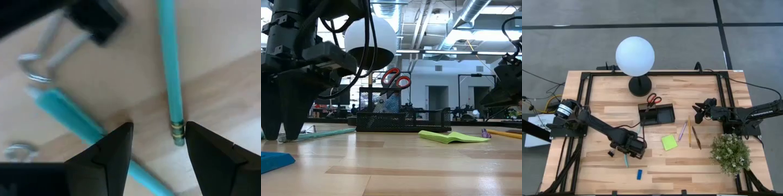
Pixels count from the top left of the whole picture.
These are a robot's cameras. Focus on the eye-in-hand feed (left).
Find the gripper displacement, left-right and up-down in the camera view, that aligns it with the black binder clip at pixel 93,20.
1.3 inches left; 2.4 inches up
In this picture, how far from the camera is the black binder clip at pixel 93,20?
3.1 inches
